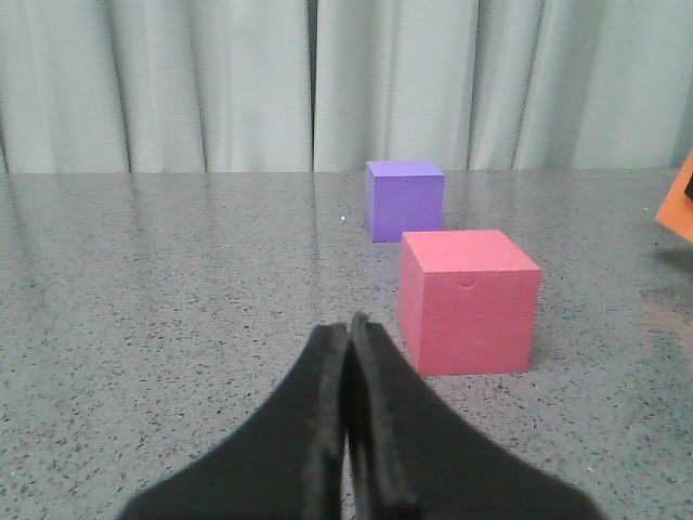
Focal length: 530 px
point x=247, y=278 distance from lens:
39.8 cm
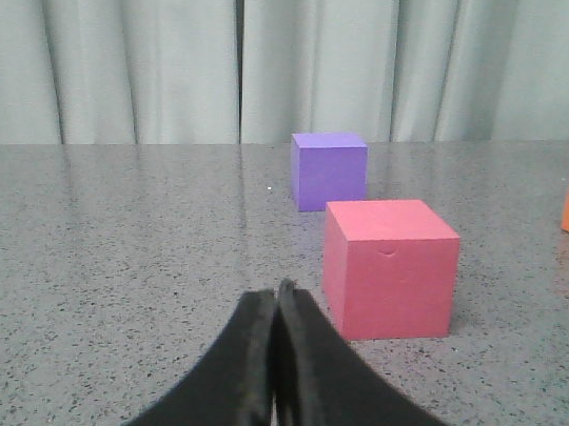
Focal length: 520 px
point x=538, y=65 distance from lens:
72.6 cm
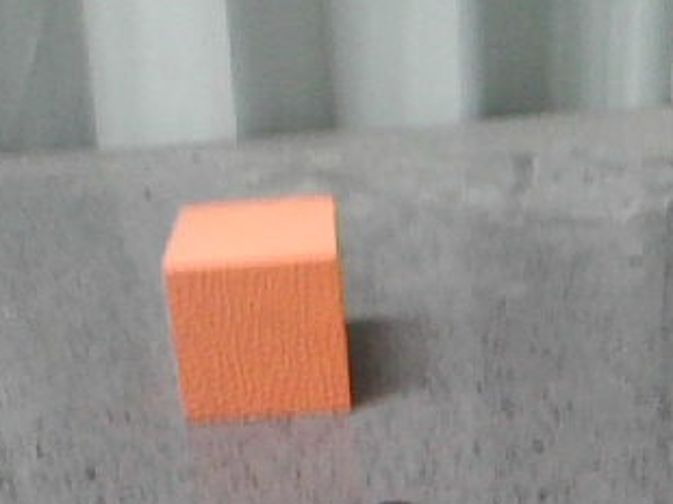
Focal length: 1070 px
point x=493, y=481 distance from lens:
33.2 cm
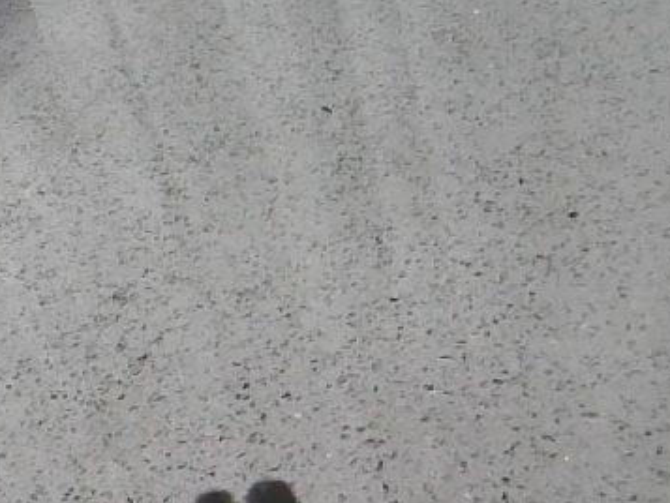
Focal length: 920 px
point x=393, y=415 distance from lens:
28.7 cm
